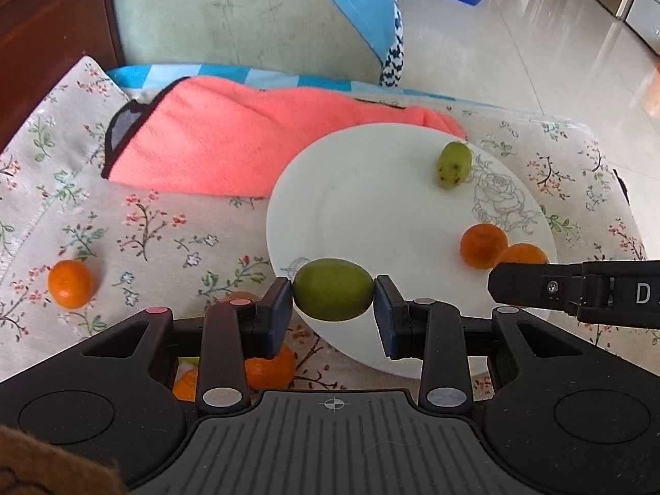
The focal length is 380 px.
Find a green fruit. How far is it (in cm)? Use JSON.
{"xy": [330, 288], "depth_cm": 14.2}
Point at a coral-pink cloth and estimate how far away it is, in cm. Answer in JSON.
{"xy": [216, 136], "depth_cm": 27.7}
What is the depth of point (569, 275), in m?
0.13
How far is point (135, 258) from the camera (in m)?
0.23
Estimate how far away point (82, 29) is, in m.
0.31
